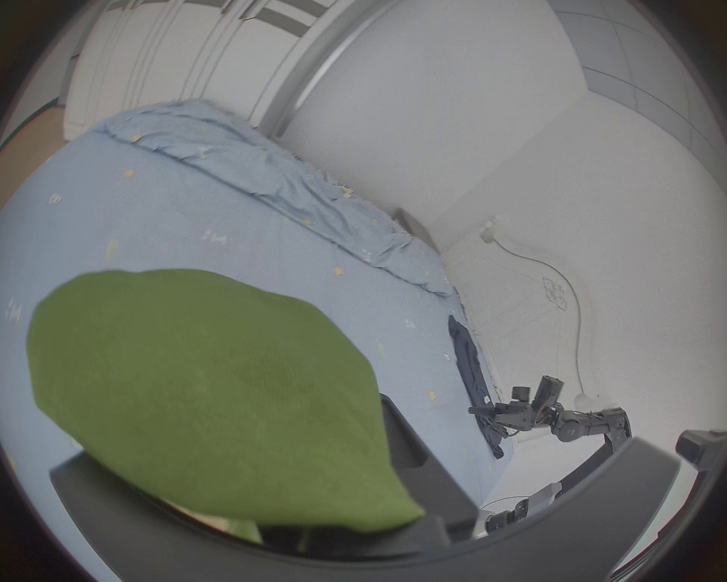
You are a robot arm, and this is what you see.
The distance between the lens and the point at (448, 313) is 99.3 centimeters.
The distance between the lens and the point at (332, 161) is 132.0 centimeters.
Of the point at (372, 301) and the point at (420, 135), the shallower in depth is the point at (372, 301).
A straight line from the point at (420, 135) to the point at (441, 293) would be 121.3 centimeters long.
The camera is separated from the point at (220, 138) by 41.4 centimeters.
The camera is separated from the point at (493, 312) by 110.6 centimeters.
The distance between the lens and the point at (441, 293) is 100.5 centimeters.
